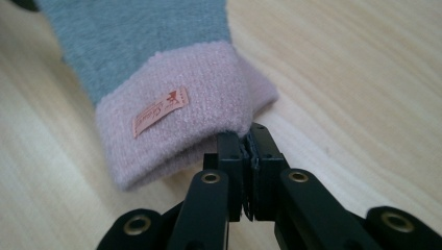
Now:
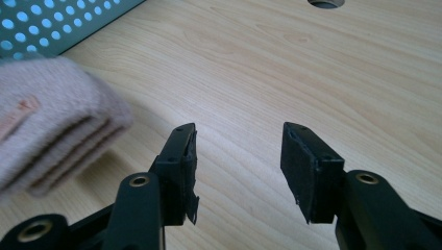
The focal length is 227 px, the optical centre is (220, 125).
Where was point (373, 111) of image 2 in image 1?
out of view
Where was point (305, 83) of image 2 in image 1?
[392, 37]
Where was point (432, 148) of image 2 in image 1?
out of view
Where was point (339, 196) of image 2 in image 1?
on the gripper
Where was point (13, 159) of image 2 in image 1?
moved
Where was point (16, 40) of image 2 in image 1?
out of view
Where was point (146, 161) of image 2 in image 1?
hidden
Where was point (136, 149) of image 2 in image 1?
hidden
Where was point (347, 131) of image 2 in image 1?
[429, 95]
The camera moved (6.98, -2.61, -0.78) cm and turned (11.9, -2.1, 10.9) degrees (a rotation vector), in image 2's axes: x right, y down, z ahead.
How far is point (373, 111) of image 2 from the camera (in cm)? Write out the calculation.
In image 1: out of view, so can't triangulate
Depth ≈ 21.0 cm
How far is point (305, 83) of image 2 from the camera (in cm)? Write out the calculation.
In image 1: (392, 37)
Lens distortion: small
Corrected for the turn = (392, 37) rotated by (-11.9, 2.1, -10.9) degrees = (378, 56)
Disparity in x = 378 - 305 = 73 px
Pixels from centre = 378 - 220 = 158 px
Depth = (focal length * move right - pixels from centre * move ahead) / disparity = (227 * 6.98 - 158 * (-0.78)) / 73 = (1584.46 - (-123.24)) / 73 = 1707.7 / 73 = 23.4 cm
